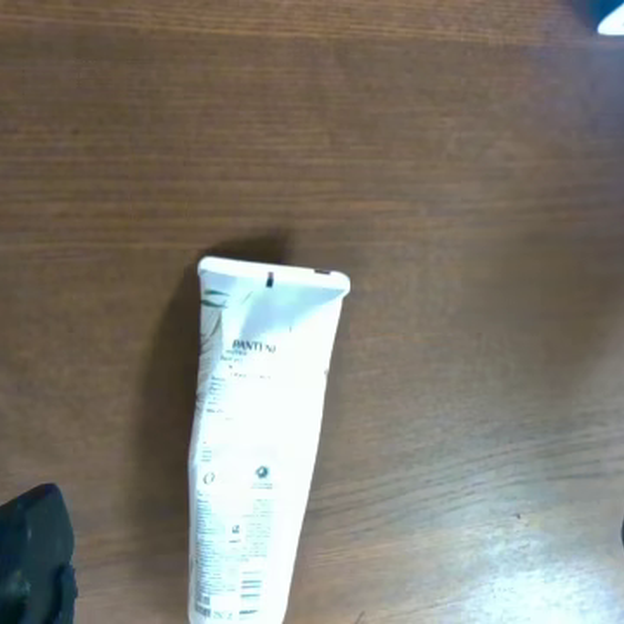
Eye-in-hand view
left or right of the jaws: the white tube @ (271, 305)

Left.

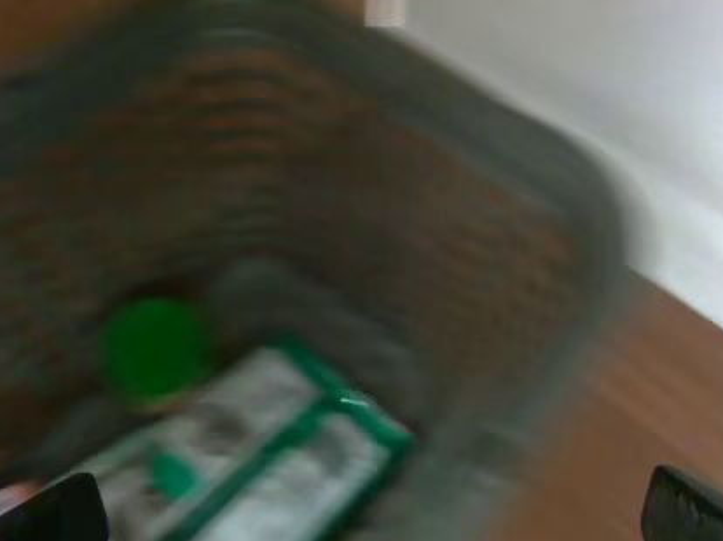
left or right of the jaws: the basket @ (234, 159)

Left.

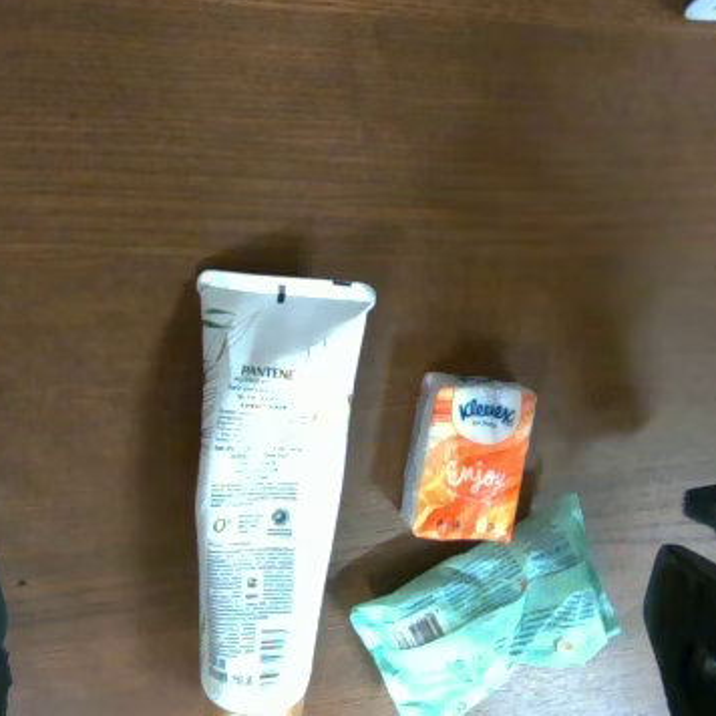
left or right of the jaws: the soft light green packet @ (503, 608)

Right.

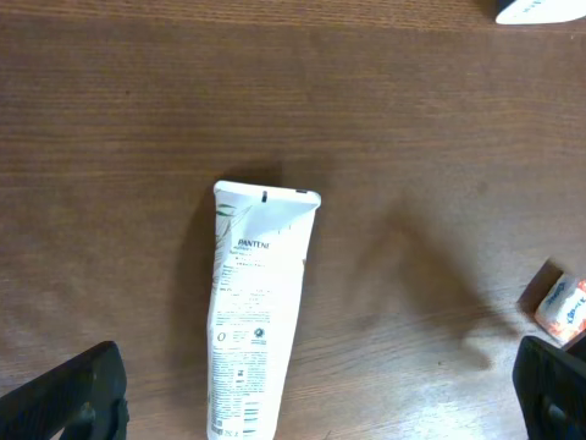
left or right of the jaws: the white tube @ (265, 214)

Left.

